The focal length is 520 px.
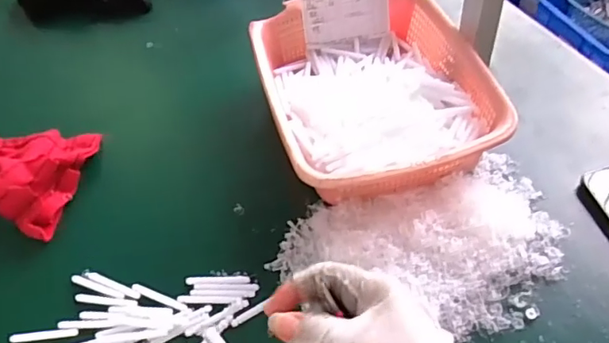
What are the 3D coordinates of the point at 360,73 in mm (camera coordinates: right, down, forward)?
(65, -114, 614)

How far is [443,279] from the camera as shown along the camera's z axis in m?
0.441

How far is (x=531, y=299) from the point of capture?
437 millimetres

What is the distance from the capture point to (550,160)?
1.815ft

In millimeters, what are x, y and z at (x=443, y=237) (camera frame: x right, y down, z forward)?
(122, 58, 454)

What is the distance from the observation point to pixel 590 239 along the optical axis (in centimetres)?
47.0

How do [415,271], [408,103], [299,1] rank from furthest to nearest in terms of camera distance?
[299,1] > [408,103] > [415,271]

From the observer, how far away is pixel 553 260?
0.454 metres

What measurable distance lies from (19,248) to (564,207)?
0.545 meters

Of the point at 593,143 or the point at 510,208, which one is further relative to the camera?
the point at 593,143

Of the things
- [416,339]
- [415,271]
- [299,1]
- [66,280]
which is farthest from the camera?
[299,1]

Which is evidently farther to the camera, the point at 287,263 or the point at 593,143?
the point at 593,143

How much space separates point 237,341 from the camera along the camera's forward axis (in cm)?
44.2

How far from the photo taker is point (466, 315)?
0.428m

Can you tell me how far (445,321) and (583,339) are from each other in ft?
0.366

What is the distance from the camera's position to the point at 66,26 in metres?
0.826

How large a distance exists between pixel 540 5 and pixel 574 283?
47.12 inches

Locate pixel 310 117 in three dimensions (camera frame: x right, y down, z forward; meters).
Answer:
(0.006, -0.057, 0.551)

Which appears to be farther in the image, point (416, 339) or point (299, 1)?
point (299, 1)

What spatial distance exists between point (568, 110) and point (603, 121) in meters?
0.037

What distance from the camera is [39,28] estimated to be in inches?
32.43

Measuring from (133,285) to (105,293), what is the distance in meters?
0.026

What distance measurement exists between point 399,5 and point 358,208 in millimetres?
293
